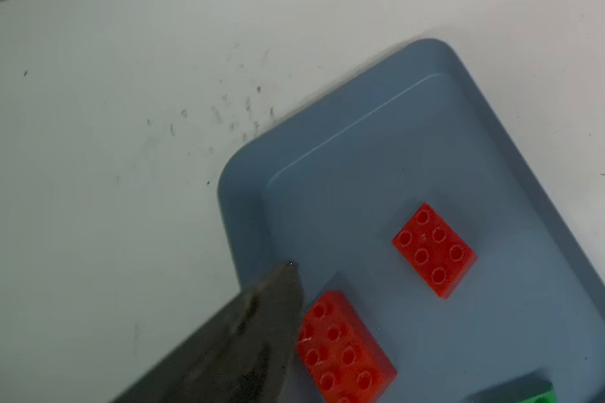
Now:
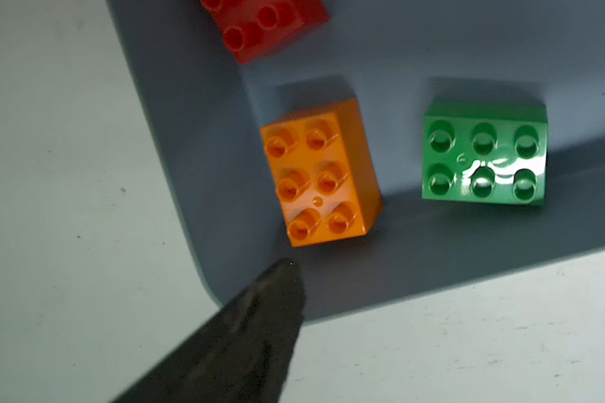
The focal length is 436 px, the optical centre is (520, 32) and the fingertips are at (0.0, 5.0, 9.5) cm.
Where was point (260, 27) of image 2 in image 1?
[358, 393]
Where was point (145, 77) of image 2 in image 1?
out of view
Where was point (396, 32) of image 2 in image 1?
[443, 366]
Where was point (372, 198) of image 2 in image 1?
out of view
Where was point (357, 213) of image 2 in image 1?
out of view
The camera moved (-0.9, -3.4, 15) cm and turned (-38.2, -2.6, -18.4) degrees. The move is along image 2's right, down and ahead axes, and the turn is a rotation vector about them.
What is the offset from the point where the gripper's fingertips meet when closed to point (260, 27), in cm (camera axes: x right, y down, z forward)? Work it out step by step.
Same point in image 1: (358, 393)
Lens distortion: small
With the camera's turn undone = (358, 393) rotated by (38.2, 2.6, 18.4) degrees = (369, -3)
Parallax in x = 369 - 260 = 109 px
Pixels from centre = 369 - 520 = -151 px
Depth = (focal length * move right - pixels from centre * move ahead) / parallax = (436 * (-0.9) - (-151) * 15) / 109 = (-392.4 - (-2265)) / 109 = 1872.6 / 109 = 17.2 cm
Right of the camera = (x - centre x) * depth / focal length = (260 - 520) * 17.2 / 436 = -10.3 cm
Down from the camera = (y - centre y) * depth / focal length = (27 - 32) * 17.2 / 436 = -0.2 cm
Offset = (right, down, depth) - fingertips = (-10.3, -0.2, 17.2) - (0.0, 5.0, 9.5) = (-10.3, -5.2, 7.7) cm
Between the fingers? no
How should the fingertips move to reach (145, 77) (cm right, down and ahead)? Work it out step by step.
Same point in image 1: out of view, so can't triangulate
Estimated depth ≈ 15.5 cm
Right of the camera = (x - centre x) * depth / focal length = (145 - 520) * 15.5 / 436 = -13.3 cm
Down from the camera = (y - centre y) * depth / focal length = (77 - 32) * 15.5 / 436 = 1.6 cm
Offset = (right, down, depth) - fingertips = (-13.3, 1.6, 15.5) - (0.0, 5.0, 9.5) = (-13.3, -3.4, 6.0) cm
Between the fingers? no
